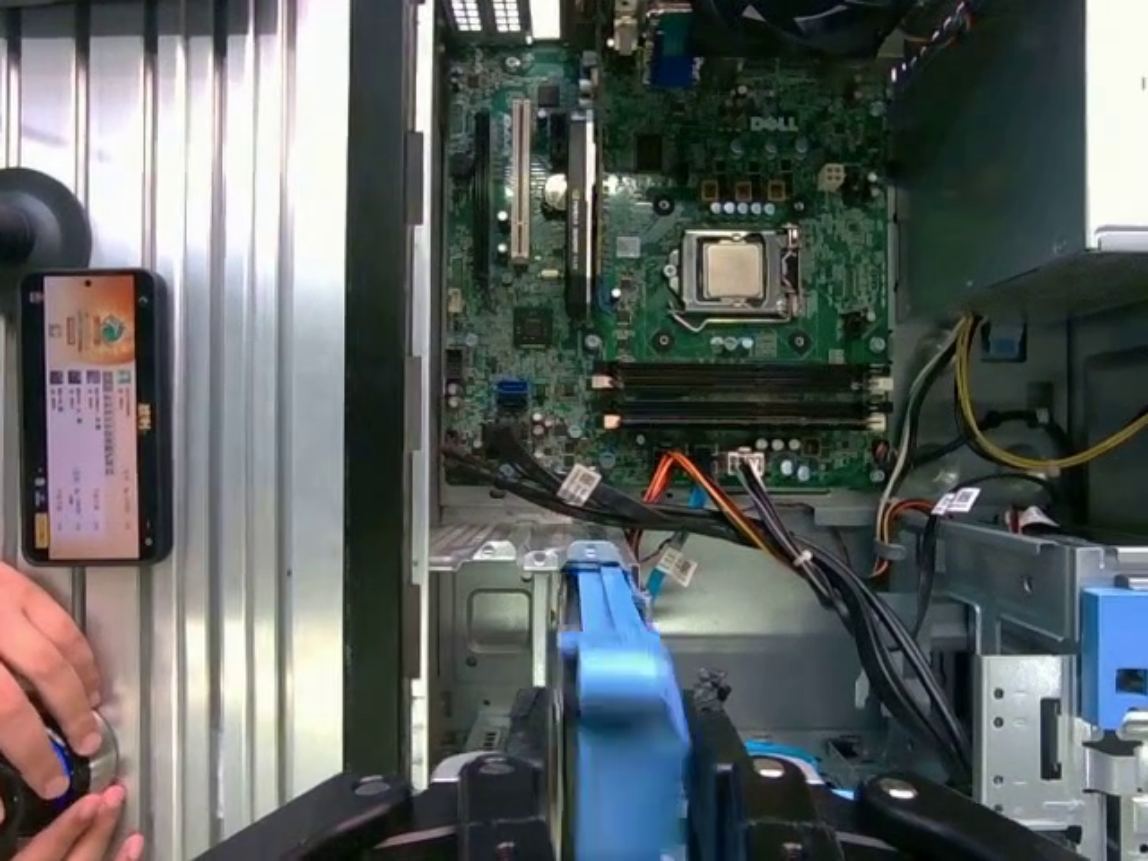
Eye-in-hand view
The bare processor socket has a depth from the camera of 38.5 centimetres.
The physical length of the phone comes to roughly 16.5 centimetres.
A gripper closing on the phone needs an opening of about 8.3 centimetres.
